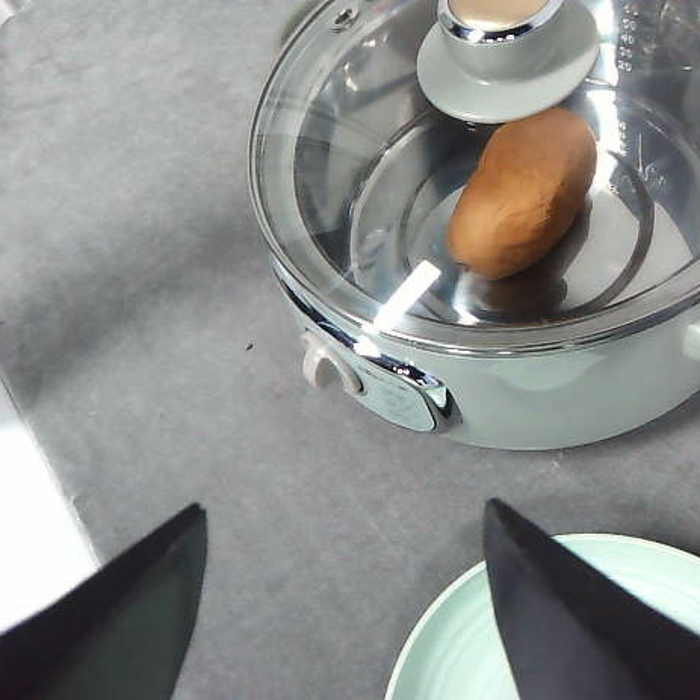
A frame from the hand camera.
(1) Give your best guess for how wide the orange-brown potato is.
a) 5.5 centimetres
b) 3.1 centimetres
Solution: a
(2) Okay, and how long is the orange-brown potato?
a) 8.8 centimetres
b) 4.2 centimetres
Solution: a
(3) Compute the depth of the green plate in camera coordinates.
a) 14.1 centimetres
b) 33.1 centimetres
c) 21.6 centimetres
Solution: b
